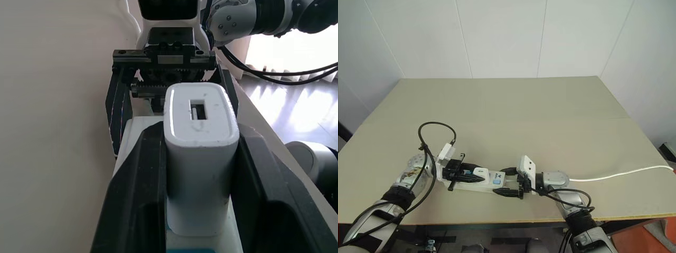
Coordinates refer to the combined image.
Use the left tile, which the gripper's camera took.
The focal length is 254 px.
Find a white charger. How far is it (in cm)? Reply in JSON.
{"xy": [200, 148], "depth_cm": 7.2}
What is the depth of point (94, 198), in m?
0.15
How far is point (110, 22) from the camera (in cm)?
44.1
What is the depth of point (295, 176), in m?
0.07
